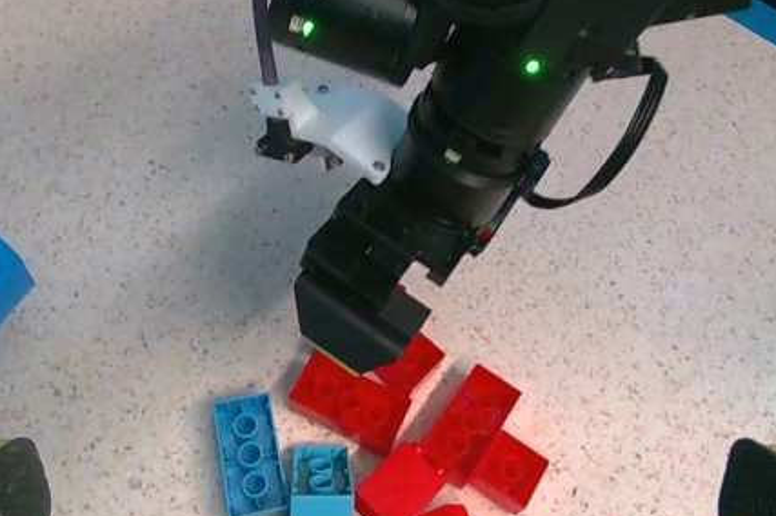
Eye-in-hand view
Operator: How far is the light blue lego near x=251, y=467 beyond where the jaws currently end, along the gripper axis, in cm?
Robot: about 20.6 cm
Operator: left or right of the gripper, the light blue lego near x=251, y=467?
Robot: left
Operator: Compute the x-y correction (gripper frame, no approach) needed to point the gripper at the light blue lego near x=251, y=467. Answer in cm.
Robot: 7.0 cm left / 21.4 cm down
